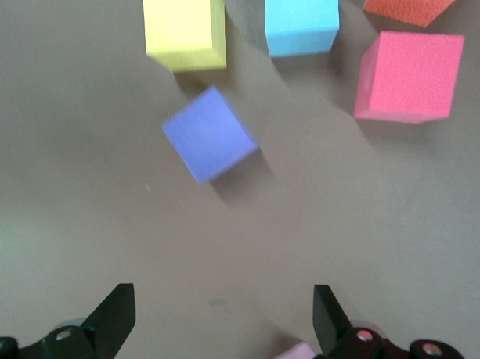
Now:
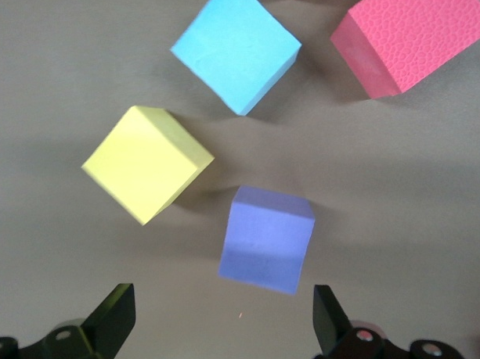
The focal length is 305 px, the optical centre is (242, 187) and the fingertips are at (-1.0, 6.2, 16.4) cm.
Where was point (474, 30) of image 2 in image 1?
[435, 107]
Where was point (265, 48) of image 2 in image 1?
[316, 8]
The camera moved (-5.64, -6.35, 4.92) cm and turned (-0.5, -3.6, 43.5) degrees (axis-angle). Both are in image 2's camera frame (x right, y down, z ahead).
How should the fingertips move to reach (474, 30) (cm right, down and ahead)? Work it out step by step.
In image 1: (435, 107)
Lens distortion: small
Without the rotation = (435, 107) rotated by (0.5, 3.6, -43.5) degrees = (347, -21)
Parallax in x = 347 - 474 = -127 px
Pixels from centre = 347 - 242 = 105 px
Depth = (focal length * move right - pixels from centre * move ahead) / parallax = (305 * (-5.64) - 105 * 4.92) / (-127) = (-1720.2 - 516.6) / (-127) = -2236.8 / (-127) = 17.6 cm
Right of the camera ≈ 13.5 cm
Down from the camera ≈ -9.2 cm
Offset = (right, down, depth) - fingertips = (13.5, -9.2, 17.6) - (-1.0, 6.2, 16.4) = (14.5, -15.4, 1.2) cm
Between the fingers? no
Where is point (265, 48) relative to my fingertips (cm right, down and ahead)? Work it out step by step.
In image 1: (316, 8)
Lens distortion: small
Without the rotation = (316, 8) rotated by (0.5, 3.6, -43.5) degrees = (188, -5)
Parallax in x = 188 - 265 = -77 px
Pixels from centre = 188 - 242 = -54 px
Depth = (focal length * move right - pixels from centre * move ahead) / parallax = (305 * (-5.64) - (-54) * 4.92) / (-77) = (-1720.2 - (-265.68)) / (-77) = -1454.52 / (-77) = 18.9 cm
Right of the camera = (x - centre x) * depth / focal length = (265 - 242) * 18.9 / 305 = 1.4 cm
Down from the camera = (y - centre y) * depth / focal length = (48 - 187) * 18.9 / 305 = -8.6 cm
Offset = (right, down, depth) - fingertips = (1.4, -8.6, 18.9) - (-1.0, 6.2, 16.4) = (2.4, -14.8, 2.5) cm
Between the fingers? no
